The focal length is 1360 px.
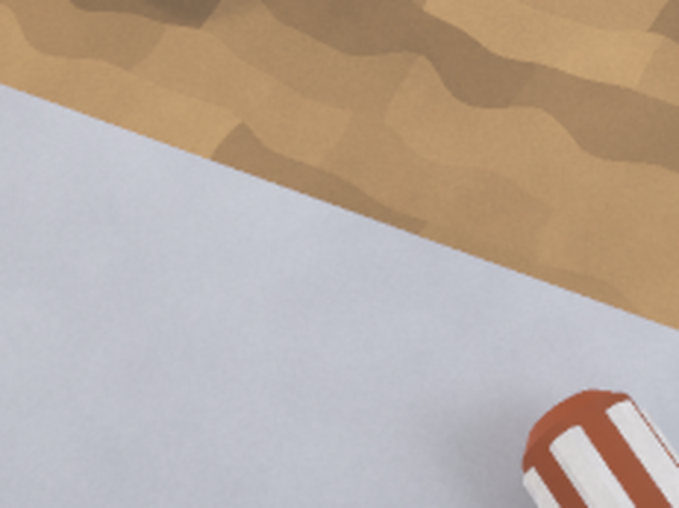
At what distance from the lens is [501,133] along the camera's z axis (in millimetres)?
214

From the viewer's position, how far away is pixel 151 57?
0.761 feet

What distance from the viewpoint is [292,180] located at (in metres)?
0.216

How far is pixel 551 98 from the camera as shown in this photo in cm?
21.6

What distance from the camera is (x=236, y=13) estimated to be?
234 millimetres
